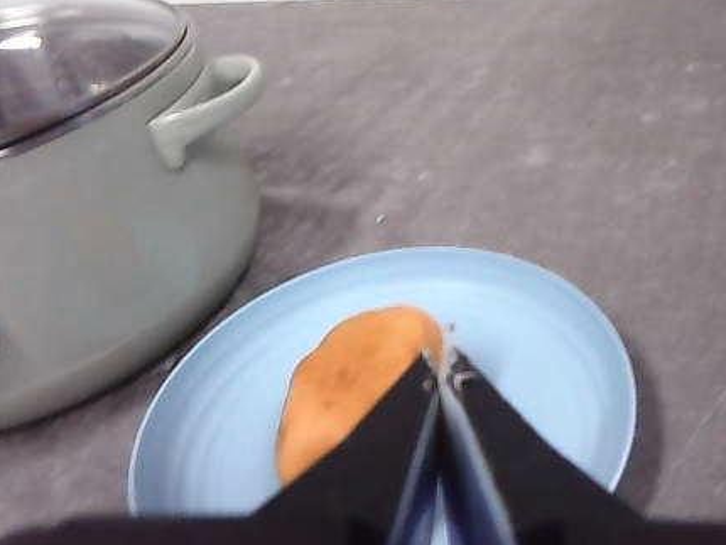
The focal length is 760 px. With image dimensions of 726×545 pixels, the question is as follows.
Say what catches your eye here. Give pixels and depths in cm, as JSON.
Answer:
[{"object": "plate", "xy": [564, 345], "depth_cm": 33.4}]

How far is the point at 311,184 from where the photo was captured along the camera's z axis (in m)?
0.519

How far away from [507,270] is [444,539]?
16.0cm

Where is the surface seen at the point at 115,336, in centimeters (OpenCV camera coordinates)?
(-10.8, 2.8, 35.4)

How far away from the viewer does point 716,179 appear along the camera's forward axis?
1.380 feet

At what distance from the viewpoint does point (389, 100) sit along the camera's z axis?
60.6cm

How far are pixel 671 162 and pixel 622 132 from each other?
53 millimetres

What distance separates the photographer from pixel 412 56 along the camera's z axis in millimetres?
673

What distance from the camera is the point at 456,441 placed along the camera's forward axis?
0.344 ft

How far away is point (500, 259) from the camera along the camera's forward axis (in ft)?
1.204

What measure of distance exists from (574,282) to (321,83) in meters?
0.362

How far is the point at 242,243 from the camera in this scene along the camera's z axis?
409mm

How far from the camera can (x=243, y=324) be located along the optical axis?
375 millimetres

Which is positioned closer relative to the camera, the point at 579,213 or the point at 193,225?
the point at 193,225

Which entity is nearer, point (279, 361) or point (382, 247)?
point (279, 361)

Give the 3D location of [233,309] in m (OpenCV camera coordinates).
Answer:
(-0.069, 0.020, 0.424)

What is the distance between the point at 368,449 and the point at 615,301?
0.292 metres

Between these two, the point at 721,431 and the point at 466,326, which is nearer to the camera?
the point at 721,431
